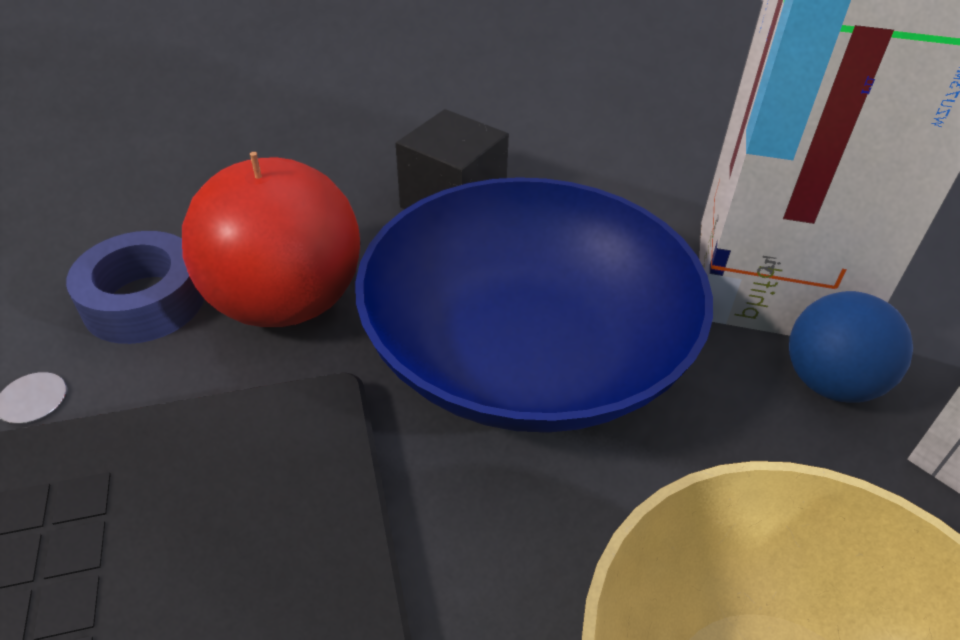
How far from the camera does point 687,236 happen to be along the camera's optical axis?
37.3 cm

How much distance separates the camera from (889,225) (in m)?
0.278

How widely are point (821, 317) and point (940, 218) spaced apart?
15.9cm

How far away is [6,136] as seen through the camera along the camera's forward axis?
0.426 metres

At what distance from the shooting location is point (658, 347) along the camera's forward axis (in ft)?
0.985

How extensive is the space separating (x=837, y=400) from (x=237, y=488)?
22.2 cm

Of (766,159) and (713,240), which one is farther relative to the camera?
(713,240)

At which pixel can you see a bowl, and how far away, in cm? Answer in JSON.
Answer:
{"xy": [533, 303], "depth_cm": 33.1}

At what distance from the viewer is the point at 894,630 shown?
0.220m

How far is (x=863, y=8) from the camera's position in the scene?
23.0 cm

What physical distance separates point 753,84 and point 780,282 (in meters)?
0.079

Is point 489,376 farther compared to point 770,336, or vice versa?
point 770,336

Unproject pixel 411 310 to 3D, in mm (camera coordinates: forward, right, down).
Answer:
(316, -29, -4)

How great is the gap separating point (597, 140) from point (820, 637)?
11.31 inches

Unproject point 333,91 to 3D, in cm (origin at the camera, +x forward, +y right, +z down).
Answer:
(46.8, -9.0, -14.1)

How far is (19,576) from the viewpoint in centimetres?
23.0

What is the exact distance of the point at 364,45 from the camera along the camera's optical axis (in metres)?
0.513

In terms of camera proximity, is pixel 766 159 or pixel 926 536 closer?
pixel 926 536
